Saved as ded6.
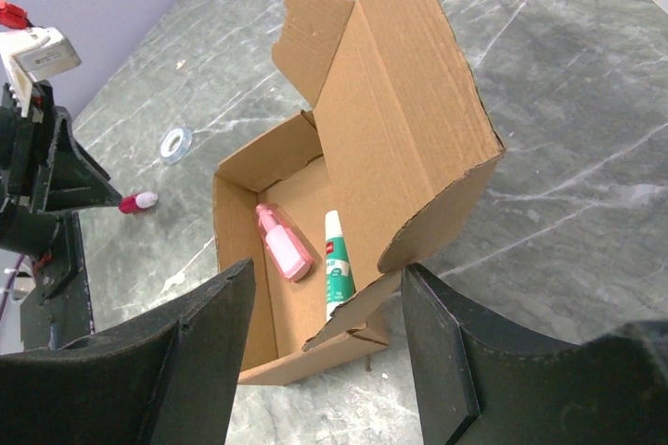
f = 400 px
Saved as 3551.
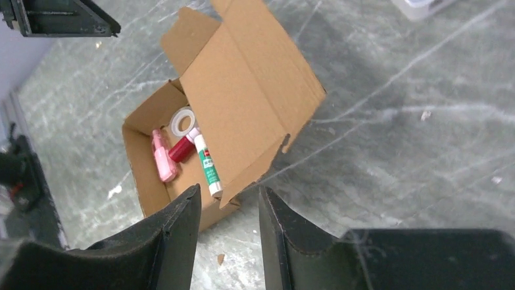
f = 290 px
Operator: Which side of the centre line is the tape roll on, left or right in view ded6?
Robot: Left.
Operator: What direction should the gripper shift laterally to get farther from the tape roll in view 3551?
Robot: Right.
